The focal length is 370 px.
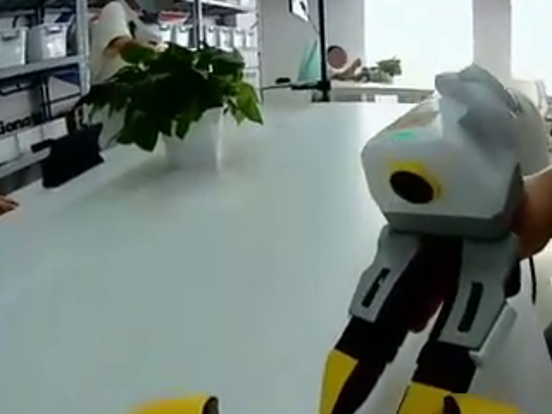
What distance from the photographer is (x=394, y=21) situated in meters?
4.84

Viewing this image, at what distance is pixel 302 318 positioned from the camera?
0.985 ft

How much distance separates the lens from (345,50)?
17.110 ft

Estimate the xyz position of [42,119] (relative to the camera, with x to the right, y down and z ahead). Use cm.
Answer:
(-185.3, -69.2, 237.8)

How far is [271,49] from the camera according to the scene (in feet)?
17.96

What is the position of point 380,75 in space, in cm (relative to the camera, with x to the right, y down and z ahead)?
(117.9, -158.6, 401.5)

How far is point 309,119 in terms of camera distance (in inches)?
52.23

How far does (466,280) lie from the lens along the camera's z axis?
16.1 centimetres

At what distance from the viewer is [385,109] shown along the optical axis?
58.67 inches

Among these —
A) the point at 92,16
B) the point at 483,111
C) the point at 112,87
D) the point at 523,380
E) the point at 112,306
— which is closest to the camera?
the point at 483,111

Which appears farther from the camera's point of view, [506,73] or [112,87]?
[506,73]

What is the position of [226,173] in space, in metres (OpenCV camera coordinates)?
(-0.101, -0.069, 0.744)

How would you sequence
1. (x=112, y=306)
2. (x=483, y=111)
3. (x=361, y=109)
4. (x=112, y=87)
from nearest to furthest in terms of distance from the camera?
(x=483, y=111)
(x=112, y=306)
(x=112, y=87)
(x=361, y=109)

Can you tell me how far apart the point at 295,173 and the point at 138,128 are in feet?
1.18

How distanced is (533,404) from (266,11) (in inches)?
241.59

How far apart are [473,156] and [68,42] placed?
273.9 centimetres

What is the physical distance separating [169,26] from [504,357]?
359.4 centimetres

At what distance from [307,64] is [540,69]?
4.38 metres

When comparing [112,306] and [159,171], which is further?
[159,171]

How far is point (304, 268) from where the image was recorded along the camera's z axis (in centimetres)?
37.6

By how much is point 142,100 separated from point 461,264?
0.71 meters

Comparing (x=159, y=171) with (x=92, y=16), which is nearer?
(x=159, y=171)

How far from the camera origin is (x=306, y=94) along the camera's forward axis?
2.14m
